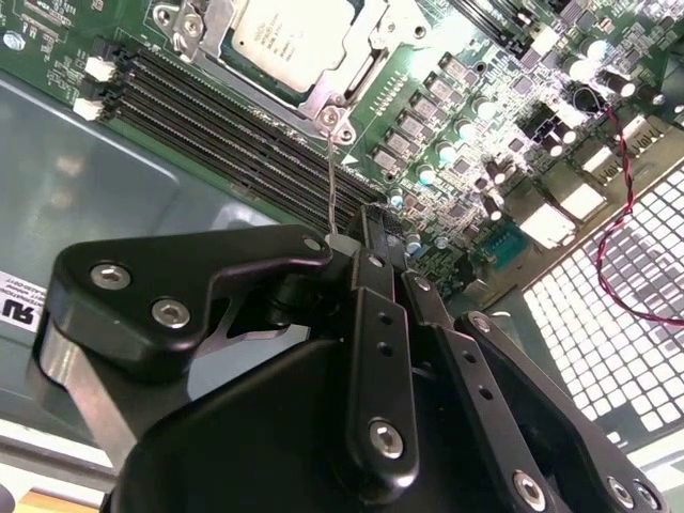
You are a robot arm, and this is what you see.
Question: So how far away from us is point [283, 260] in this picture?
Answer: ~102 millimetres

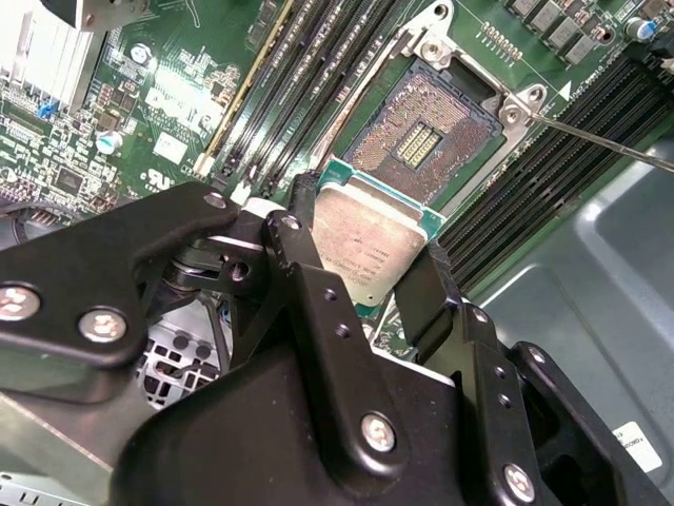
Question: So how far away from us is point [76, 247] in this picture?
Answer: ~74 millimetres

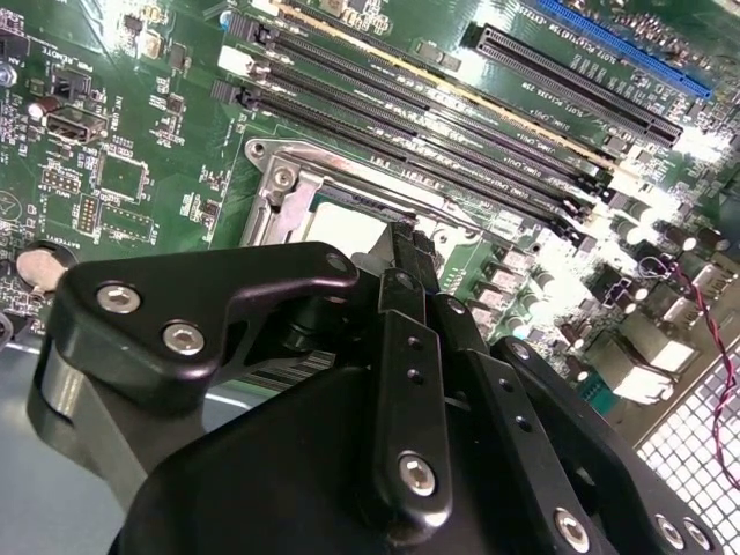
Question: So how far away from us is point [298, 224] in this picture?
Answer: ~182 millimetres

